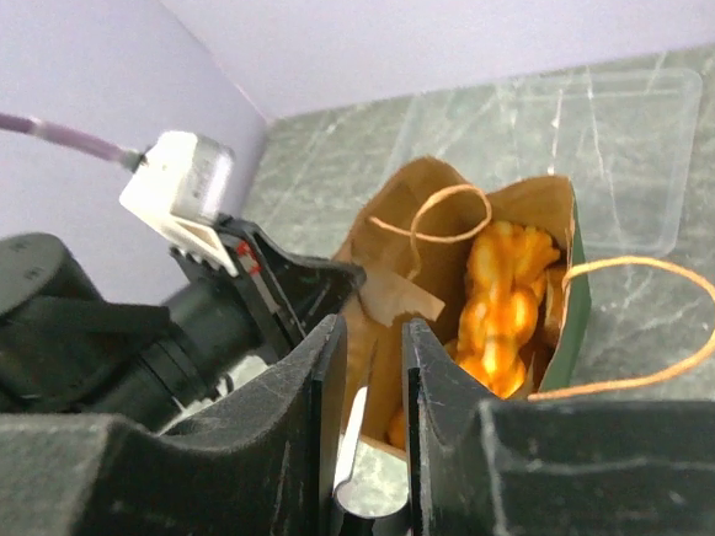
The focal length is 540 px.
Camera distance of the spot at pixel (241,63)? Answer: About 88.2 cm.
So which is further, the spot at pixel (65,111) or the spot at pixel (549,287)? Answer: The spot at pixel (65,111).
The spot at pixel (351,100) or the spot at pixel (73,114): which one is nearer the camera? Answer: The spot at pixel (73,114).
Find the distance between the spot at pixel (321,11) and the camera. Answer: About 73.9 cm.
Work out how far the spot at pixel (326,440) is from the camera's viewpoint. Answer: About 11.8 cm.
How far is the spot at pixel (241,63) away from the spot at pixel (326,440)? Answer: About 86.9 cm.
